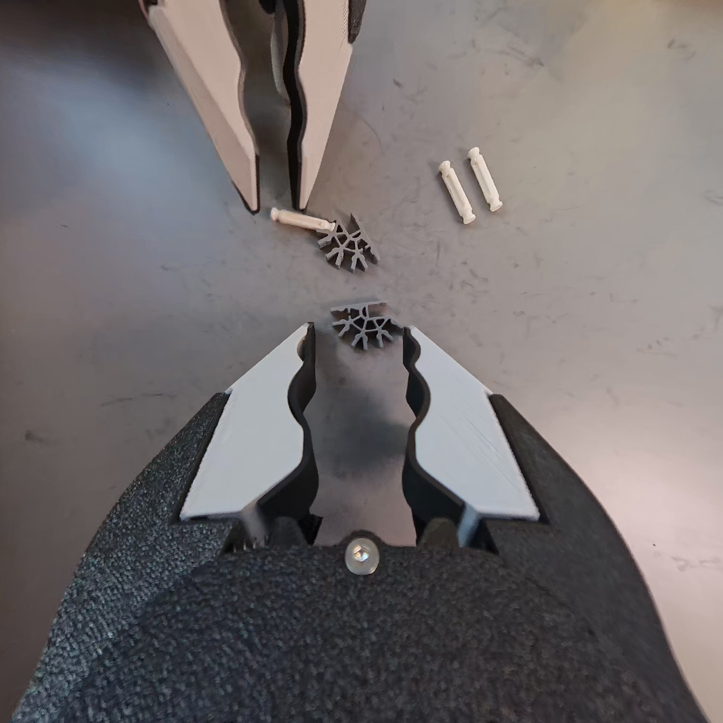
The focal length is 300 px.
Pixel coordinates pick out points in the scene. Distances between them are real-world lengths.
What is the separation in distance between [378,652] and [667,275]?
21.5cm

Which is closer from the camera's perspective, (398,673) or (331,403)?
(398,673)

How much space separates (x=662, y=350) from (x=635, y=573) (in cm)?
15.6

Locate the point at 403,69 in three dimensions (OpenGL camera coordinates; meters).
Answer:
(0.023, 0.159, -0.165)

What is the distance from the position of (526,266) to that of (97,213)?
22.4cm

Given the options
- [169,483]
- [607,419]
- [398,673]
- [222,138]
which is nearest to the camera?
[398,673]

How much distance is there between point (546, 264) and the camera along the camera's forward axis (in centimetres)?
15.9

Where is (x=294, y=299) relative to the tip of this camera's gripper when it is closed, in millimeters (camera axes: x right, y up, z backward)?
(-34, 17, -3)

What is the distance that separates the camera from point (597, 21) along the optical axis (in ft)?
0.553

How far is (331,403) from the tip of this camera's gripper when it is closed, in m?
0.039

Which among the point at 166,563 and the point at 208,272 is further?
the point at 208,272

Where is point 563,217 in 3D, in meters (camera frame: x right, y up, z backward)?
(0.107, 0.076, -0.161)

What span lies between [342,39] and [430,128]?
63 mm

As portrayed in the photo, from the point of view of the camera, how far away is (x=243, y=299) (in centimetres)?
15.5

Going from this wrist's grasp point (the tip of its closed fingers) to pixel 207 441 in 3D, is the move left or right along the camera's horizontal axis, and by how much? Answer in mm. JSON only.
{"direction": "left", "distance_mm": 39}

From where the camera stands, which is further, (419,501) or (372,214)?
(372,214)

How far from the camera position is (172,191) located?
0.158 metres

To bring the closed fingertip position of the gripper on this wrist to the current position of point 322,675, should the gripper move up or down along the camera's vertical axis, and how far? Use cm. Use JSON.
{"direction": "down", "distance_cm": 5.6}

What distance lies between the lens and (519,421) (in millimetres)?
84

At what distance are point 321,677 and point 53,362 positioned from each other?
19.0cm

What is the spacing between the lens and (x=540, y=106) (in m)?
0.165

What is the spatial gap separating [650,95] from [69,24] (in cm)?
31.6

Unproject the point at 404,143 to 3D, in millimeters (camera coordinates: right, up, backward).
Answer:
(23, 117, -162)

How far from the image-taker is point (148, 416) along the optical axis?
0.151 meters

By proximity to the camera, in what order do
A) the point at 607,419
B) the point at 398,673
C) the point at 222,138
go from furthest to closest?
the point at 607,419 → the point at 222,138 → the point at 398,673

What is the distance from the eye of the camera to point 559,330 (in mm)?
157

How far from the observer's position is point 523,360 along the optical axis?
0.156m
